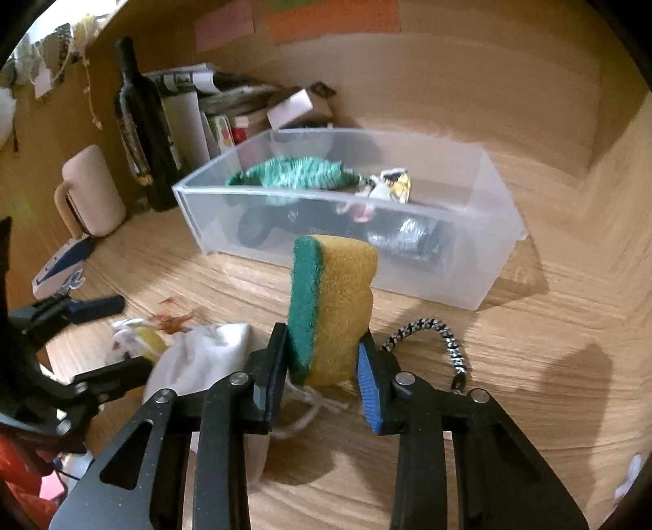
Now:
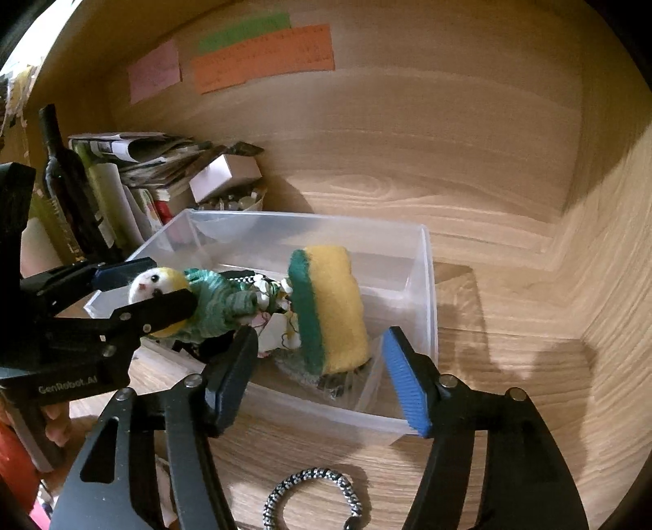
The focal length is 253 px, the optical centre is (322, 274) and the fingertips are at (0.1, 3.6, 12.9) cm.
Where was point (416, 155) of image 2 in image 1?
[469, 107]
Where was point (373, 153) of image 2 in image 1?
[433, 103]
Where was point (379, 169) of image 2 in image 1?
[438, 116]
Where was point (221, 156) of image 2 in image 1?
[301, 91]
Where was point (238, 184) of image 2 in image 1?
[311, 119]
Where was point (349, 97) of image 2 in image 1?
[414, 56]
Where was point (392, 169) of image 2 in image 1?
[449, 117]
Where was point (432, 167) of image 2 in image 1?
[482, 119]
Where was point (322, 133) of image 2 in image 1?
[390, 84]
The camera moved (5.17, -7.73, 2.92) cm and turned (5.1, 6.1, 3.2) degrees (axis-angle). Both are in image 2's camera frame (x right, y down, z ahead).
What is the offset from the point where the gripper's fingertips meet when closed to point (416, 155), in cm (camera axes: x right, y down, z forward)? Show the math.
Match in image 1: (469, 107)
Lens distortion: too large to triangulate
Depth by eye ≈ 25.8 cm
Right of the camera ≈ 11.0 cm
Down from the camera ≈ -13.9 cm
From the fingertips = (right, down, depth) − fingertips = (11.0, -13.9, 25.8) − (0.1, 3.6, 12.9) = (10.9, -17.5, 12.9) cm
Would the fingertips close on that exact spot? no
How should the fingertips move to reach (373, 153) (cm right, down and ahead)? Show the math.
Match in image 1: (433, 103)
Lens distortion: too large to triangulate
Depth by eye ≈ 27.4 cm
Right of the camera ≈ 6.1 cm
Down from the camera ≈ -14.4 cm
From the fingertips = (right, down, depth) − fingertips = (6.1, -14.4, 27.4) − (0.1, 3.6, 12.9) = (6.0, -18.0, 14.5) cm
Would the fingertips close on that exact spot? no
